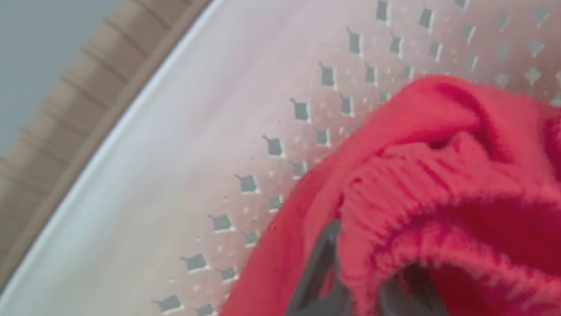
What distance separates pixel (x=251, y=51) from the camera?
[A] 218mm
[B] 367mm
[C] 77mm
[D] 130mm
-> [D] 130mm
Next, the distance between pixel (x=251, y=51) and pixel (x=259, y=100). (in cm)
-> 1.5cm.
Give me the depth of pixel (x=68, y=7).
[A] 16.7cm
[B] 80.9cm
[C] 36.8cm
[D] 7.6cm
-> [C] 36.8cm
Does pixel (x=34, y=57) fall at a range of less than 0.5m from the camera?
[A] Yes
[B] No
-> [A] Yes
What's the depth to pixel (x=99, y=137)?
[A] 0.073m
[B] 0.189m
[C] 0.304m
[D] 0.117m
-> [D] 0.117m
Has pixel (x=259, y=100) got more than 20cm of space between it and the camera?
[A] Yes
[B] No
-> [B] No
